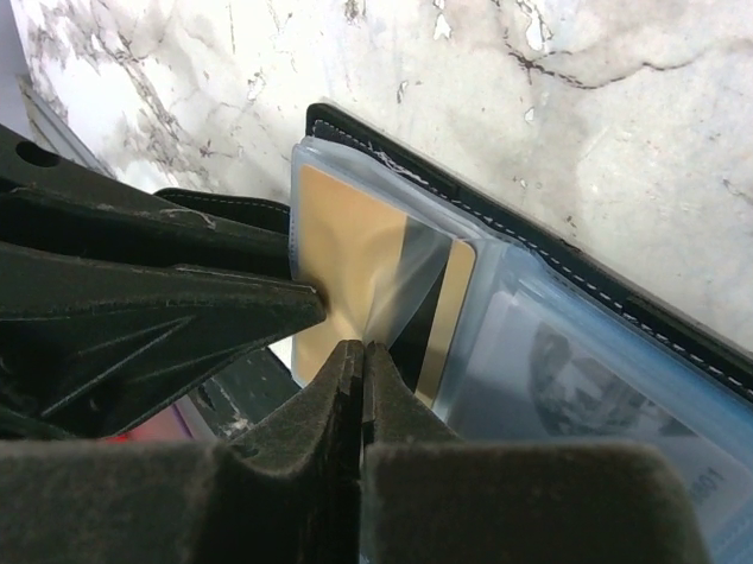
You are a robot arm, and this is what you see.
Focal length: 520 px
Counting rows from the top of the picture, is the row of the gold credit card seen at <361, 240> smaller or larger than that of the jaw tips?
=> smaller
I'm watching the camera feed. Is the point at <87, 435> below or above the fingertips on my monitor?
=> below
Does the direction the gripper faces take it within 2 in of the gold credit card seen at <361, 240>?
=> yes
